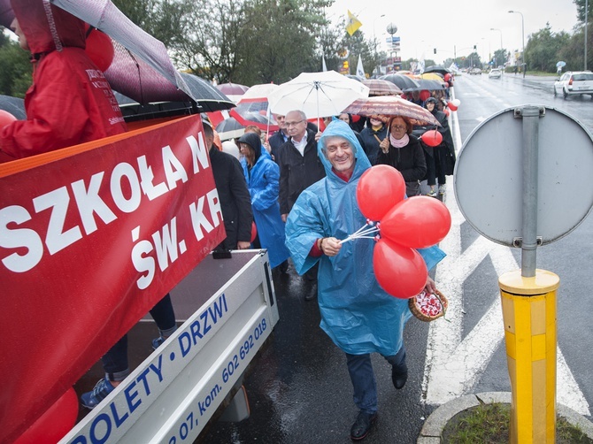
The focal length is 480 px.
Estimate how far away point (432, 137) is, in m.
7.47
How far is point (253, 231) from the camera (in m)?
5.54
